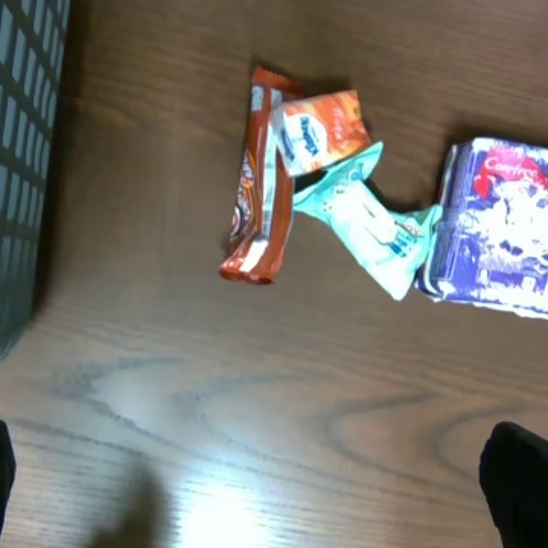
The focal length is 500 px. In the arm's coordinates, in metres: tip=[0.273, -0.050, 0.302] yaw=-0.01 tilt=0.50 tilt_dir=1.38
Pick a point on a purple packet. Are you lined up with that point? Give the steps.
Purple packet: at (525, 195)
Going straight down, the gripper lands at: (206, 327)
Error right in the picture ≈ 0.233 m
Error up in the picture ≈ 0.102 m
Picture right, in the arm's axes = (cos(yaw), sin(yaw)) = (cos(-0.01), sin(-0.01)) = (1.000, -0.010)
Picture up, in the arm's axes = (-sin(yaw), cos(yaw)) = (0.010, 1.000)
Move = error right × picture right + error up × picture up = 0.233 × (1.000, -0.010) + 0.102 × (0.010, 1.000) = (0.234, 0.100) m
Target = tip + move = (0.273, -0.050) + (0.234, 0.100) = (0.507, 0.050) m
Distance to move = √(0.234² + 0.100²) = 0.254 m
Lined up (within 0.02 m)? 0.254 ≥ 0.02, so no
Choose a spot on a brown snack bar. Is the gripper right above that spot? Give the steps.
Brown snack bar: at (262, 210)
Going straight down, the gripper lands at: (206, 327)
Error right in the picture ≈ 0.041 m
Error up in the picture ≈ 0.091 m
Picture right, in the arm's axes = (cos(yaw), sin(yaw)) = (cos(-0.01), sin(-0.01)) = (1.000, -0.010)
Picture up, in the arm's axes = (-sin(yaw), cos(yaw)) = (0.010, 1.000)
Move = error right × picture right + error up × picture up = 0.041 × (1.000, -0.010) + 0.091 × (0.010, 1.000) = (0.042, 0.091) m
Target = tip + move = (0.273, -0.050) + (0.042, 0.091) = (0.315, 0.041) m
Distance to move = √(0.042² + 0.091²) = 0.100 m
Lined up (within 0.02 m)? 0.100 ≥ 0.02, so no
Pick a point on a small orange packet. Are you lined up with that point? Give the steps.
Small orange packet: at (317, 124)
Going straight down, the gripper lands at: (206, 327)
Error right in the picture ≈ 0.079 m
Error up in the picture ≈ 0.154 m
Picture right, in the arm's axes = (cos(yaw), sin(yaw)) = (cos(-0.01), sin(-0.01)) = (1.000, -0.010)
Picture up, in the arm's axes = (-sin(yaw), cos(yaw)) = (0.010, 1.000)
Move = error right × picture right + error up × picture up = 0.079 × (1.000, -0.010) + 0.154 × (0.010, 1.000) = (0.081, 0.153) m
Target = tip + move = (0.273, -0.050) + (0.081, 0.153) = (0.354, 0.103) m
Distance to move = √(0.081² + 0.153²) = 0.173 m
Lined up (within 0.02 m)? 0.173 ≥ 0.02, so no
